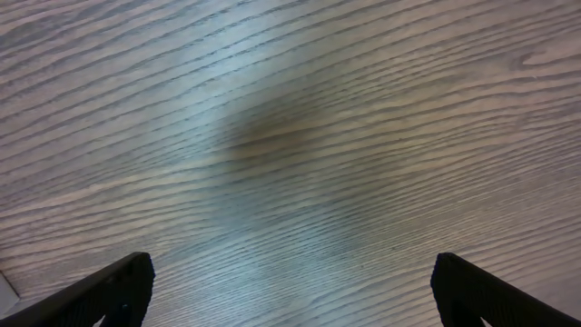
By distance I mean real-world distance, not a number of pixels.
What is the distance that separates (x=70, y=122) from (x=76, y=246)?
0.342 feet

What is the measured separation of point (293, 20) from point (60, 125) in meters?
0.190

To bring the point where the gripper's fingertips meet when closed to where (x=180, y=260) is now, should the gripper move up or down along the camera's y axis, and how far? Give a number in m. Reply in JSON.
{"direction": "down", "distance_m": 0.050}

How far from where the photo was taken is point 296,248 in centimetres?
26.4

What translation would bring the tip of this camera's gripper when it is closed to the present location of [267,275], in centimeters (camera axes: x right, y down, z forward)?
(-1.9, 6.9, 17.4)

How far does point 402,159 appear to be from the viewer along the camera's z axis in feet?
0.827

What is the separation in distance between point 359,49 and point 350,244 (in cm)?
16.8

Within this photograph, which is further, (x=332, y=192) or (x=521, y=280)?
(x=521, y=280)

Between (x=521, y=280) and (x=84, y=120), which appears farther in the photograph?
(x=521, y=280)

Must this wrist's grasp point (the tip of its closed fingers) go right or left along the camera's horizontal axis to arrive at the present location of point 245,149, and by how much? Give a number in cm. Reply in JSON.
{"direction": "left", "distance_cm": 3.4}

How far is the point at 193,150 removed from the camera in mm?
232

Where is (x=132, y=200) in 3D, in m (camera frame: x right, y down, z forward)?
(-0.126, 0.031, 0.237)

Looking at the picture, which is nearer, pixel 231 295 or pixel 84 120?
pixel 84 120

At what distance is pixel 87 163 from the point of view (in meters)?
0.226

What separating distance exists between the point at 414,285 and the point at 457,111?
171mm

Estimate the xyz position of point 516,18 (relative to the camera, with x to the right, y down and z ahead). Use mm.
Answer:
(181, -114, 231)

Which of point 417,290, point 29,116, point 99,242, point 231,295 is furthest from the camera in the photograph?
point 417,290

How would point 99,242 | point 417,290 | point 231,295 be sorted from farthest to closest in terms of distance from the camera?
point 417,290 → point 231,295 → point 99,242

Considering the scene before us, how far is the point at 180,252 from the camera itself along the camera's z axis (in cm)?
25.4

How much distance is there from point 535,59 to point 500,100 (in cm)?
4.1

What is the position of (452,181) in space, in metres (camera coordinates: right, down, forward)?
(0.148, 0.017, 0.263)

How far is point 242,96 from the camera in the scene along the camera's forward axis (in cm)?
22.5

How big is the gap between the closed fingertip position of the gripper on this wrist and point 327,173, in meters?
0.159

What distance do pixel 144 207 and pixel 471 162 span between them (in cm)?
28.3

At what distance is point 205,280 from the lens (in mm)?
263

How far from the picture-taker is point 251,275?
267mm

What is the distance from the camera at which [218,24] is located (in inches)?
8.29
